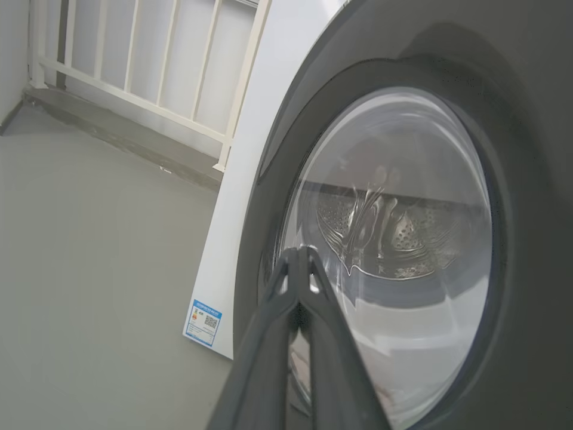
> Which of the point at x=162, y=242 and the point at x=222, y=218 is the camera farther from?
the point at x=162, y=242
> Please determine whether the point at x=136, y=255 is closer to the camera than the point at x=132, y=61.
yes
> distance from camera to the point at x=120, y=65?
127.9 centimetres
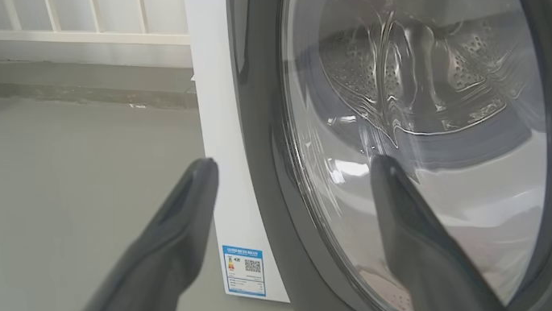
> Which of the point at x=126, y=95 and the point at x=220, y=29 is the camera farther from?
the point at x=126, y=95
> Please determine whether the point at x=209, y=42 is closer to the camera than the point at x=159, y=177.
yes
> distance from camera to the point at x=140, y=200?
84.9 centimetres
